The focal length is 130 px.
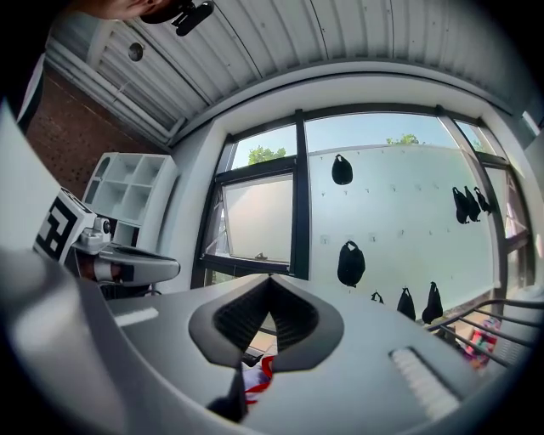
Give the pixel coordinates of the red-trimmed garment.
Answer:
(259, 373)

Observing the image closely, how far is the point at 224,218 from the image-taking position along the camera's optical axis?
4.499 ft

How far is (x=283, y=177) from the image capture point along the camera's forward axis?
3.513 ft

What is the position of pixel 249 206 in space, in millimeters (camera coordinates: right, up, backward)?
(-210, 64, -1232)

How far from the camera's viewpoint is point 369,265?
62.1cm

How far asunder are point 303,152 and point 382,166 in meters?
0.61

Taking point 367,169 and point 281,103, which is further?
point 281,103

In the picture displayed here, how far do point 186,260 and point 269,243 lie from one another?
760 millimetres

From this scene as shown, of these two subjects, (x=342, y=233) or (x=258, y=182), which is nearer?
(x=342, y=233)

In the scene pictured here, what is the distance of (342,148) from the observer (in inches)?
36.28

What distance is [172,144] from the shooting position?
1.76m

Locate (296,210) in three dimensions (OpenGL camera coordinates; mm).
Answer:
(163, 16, -832)

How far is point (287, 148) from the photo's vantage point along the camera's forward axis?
118.5 centimetres

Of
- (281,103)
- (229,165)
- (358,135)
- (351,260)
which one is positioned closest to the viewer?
(351,260)

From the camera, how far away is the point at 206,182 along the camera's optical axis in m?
1.24

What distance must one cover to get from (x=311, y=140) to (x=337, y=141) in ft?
0.78

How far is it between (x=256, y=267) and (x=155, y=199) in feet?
3.29

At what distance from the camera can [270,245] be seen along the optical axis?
3.566 ft
